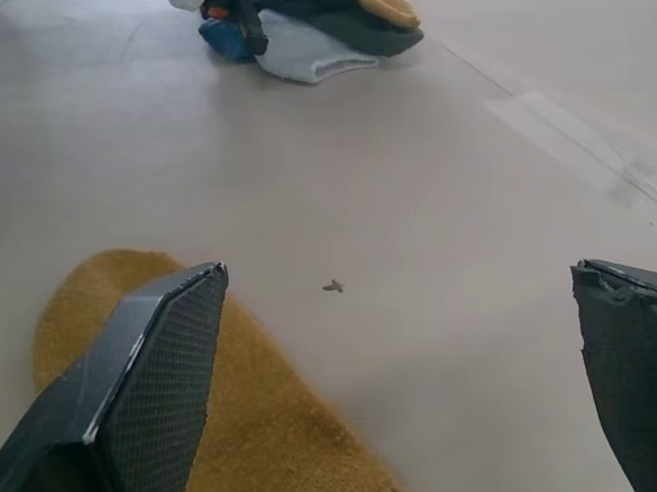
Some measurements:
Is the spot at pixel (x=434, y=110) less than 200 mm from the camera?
no
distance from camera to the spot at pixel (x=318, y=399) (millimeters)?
173 mm.
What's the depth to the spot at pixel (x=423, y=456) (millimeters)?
I'd say 168 mm.
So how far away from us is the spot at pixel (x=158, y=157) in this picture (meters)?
It's about 0.257 m away.
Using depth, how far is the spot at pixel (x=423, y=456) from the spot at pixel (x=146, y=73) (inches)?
My estimate is 10.3 in.
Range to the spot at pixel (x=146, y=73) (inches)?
That's 12.1 in.
